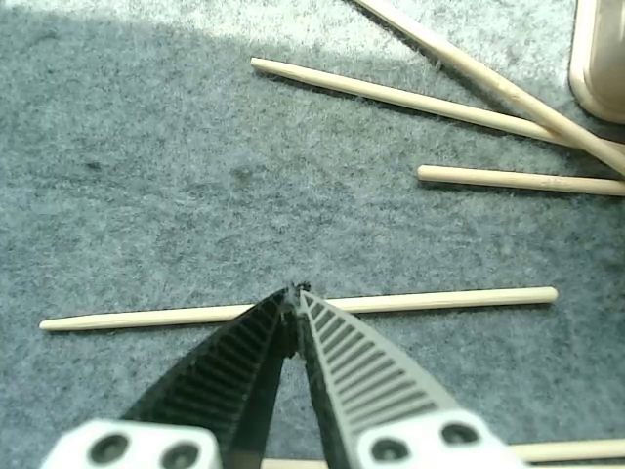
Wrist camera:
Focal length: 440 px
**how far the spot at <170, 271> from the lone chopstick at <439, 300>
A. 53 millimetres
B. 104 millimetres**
B

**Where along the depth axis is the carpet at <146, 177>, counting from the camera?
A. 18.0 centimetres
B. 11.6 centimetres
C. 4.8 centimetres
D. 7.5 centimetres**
A

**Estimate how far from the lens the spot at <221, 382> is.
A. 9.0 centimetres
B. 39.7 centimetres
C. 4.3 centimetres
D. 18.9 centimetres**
A

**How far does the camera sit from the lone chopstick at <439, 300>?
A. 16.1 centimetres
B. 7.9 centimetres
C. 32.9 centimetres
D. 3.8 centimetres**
A

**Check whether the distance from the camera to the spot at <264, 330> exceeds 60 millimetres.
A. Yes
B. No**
A

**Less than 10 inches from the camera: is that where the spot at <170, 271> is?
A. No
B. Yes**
B

